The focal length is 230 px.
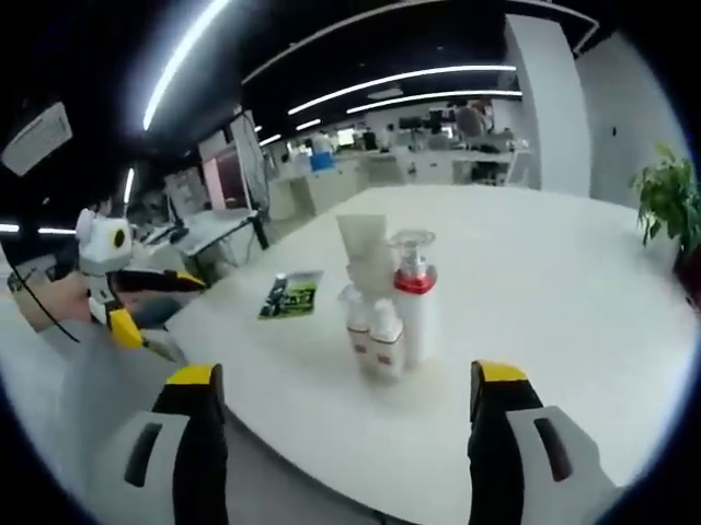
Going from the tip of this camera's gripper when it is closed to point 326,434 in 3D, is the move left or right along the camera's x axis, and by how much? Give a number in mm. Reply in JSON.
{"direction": "left", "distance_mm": 33}

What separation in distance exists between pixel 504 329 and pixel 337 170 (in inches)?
113.70

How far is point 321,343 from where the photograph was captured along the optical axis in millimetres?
339

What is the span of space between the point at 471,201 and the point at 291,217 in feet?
10.599

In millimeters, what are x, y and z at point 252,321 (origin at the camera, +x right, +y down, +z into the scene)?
(-185, 112, 423)

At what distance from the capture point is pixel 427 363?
0.265m

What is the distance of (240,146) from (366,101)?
447.4cm

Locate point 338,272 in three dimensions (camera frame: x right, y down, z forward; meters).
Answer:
(-0.017, 0.019, 0.518)

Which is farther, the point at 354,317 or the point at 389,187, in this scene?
the point at 389,187

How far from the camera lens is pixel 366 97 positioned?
12.557 feet

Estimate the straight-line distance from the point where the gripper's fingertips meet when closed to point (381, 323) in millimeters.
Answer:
86

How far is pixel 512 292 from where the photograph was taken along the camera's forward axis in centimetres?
32.5

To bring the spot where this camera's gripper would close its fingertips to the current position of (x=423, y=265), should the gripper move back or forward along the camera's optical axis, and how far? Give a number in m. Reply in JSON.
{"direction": "forward", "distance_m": 0.082}

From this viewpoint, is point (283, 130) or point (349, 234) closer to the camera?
point (349, 234)

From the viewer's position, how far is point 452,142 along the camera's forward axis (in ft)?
11.421

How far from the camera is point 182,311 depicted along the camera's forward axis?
516 mm

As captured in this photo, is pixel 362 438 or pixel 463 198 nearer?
pixel 362 438

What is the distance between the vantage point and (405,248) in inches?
8.11

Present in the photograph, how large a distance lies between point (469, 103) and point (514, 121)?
1024mm

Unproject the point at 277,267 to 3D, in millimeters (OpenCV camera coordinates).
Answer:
(-187, 8, 613)

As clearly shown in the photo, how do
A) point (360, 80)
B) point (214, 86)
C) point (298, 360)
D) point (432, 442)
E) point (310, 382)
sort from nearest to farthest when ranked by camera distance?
point (432, 442)
point (310, 382)
point (298, 360)
point (214, 86)
point (360, 80)

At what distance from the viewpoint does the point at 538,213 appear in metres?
0.565

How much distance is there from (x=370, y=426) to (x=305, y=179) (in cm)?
325.0

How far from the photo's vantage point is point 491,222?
0.575 metres

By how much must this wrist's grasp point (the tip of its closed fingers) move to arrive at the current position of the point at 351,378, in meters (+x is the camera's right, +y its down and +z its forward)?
(-0.005, 0.092, 0.145)

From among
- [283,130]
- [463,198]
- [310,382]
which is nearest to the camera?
[310,382]

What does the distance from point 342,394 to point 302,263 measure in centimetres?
40.1
